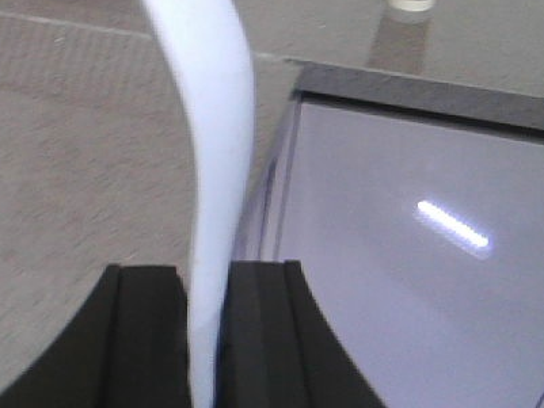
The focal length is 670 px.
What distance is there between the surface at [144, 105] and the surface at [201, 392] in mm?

608 mm

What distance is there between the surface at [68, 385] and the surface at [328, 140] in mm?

772 mm

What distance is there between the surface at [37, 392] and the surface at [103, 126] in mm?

586 mm

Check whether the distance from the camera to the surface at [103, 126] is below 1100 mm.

yes

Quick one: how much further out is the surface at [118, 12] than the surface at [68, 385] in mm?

770 mm

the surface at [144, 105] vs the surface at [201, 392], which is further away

the surface at [144, 105]

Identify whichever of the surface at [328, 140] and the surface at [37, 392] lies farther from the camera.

the surface at [328, 140]

